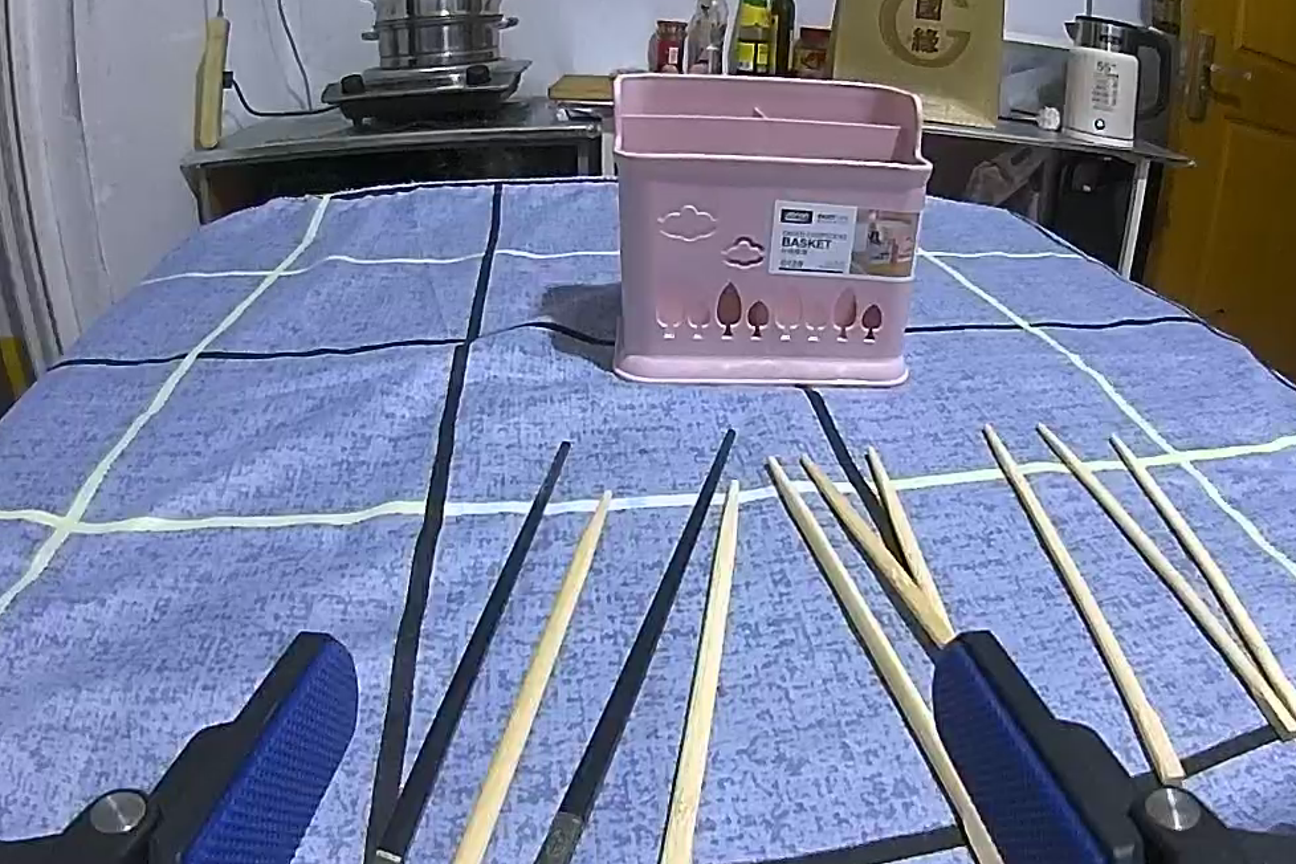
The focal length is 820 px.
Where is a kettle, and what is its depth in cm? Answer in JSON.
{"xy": [1109, 90], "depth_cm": 121.9}
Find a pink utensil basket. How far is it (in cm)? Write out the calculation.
Pixel: (771, 204)
Edge pixels: (620, 228), (918, 231)
Span in the image = sqrt((918 - 620)^2 + (231 - 228)^2) = 298 px
Real span: about 14.0 cm
Depth = focal length * real span / span in the image = 820 * 14.0 / 298 = 38.5 cm
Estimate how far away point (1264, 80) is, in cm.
124.5
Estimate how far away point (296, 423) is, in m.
0.34
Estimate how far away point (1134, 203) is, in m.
1.33
